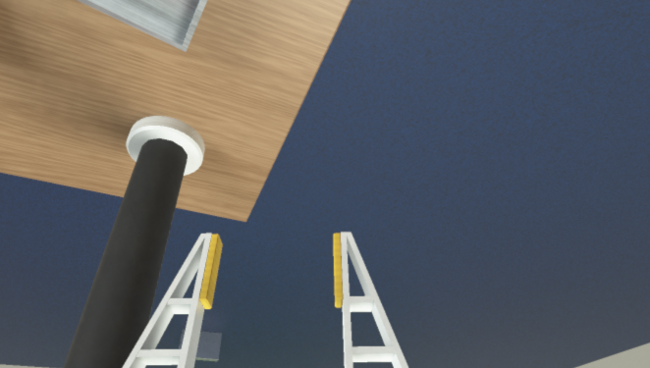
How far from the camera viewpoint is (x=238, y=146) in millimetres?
524

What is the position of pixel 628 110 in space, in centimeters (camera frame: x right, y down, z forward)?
(116.2, -28.0, 152.7)

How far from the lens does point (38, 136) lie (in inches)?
19.78

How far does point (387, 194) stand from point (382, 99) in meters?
0.565

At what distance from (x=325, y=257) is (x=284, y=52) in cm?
198.7

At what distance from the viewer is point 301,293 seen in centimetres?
269.2

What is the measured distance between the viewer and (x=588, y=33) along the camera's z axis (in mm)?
1278

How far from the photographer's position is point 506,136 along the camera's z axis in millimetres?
1618

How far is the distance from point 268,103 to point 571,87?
1.380m

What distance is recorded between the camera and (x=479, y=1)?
3.904 ft

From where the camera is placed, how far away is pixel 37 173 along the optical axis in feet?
1.813

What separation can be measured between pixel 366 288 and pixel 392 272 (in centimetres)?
245.8

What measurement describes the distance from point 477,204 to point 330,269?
95.5cm

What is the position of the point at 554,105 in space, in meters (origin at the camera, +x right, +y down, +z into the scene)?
(0.858, -0.292, 1.499)

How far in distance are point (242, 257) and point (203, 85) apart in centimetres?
195.2

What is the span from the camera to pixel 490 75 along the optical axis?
4.556 feet

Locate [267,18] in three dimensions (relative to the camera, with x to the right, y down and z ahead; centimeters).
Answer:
(-5.5, -16.0, 39.3)

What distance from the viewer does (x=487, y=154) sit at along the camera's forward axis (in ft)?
5.560
